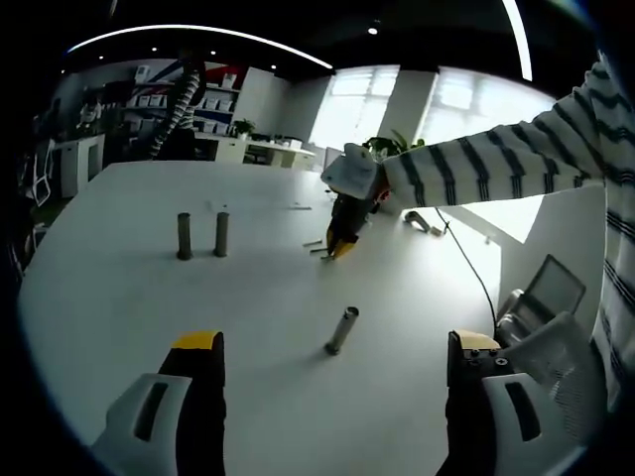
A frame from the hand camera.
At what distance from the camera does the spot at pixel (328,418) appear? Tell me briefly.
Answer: 5.3 in from the camera.
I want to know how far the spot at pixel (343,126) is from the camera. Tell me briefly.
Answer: Roughly 133.7 in from the viewpoint.
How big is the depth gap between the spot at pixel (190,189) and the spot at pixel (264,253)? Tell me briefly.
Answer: That's about 5.6 in.
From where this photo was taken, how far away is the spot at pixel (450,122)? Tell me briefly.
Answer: It's about 77.9 in away.
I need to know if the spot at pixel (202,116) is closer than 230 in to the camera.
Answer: Yes
